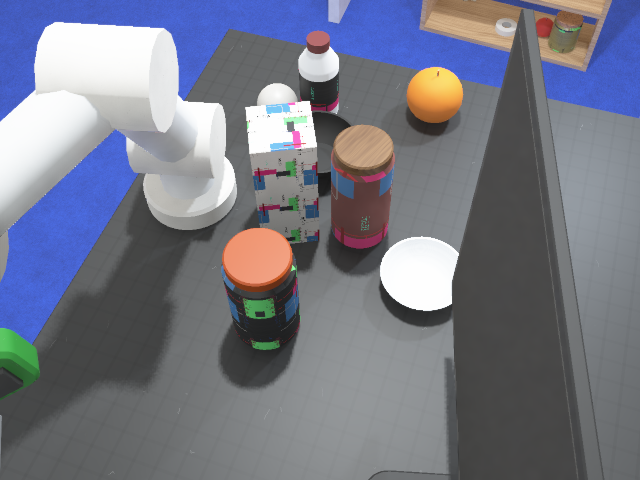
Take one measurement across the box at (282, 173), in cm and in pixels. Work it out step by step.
Real span ≈ 7.0 cm
Edges: (253, 176), (317, 170)
Span in pixels = √((317 - 253)² + (176 - 170)²) = 64 px
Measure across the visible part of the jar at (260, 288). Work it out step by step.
Real span ≈ 7.3 cm
Edges: (227, 296), (296, 280)
Span in pixels = √((296 - 227)² + (296 - 280)²) = 71 px
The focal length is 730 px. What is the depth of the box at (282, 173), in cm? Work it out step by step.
Distance = focal length × real span / span in pixels = 730 × 7.0 / 64 = 79.8 cm
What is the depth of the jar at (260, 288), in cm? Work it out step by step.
Distance = focal length × real span / span in pixels = 730 × 7.3 / 71 = 75.1 cm
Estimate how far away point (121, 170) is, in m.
2.169
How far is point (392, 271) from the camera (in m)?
0.871
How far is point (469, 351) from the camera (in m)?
0.610
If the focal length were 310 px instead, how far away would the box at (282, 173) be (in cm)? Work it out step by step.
Distance = focal length × real span / span in pixels = 310 × 7.0 / 64 = 33.9 cm
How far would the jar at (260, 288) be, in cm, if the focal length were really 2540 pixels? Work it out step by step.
Distance = focal length × real span / span in pixels = 2540 × 7.3 / 71 = 261.2 cm
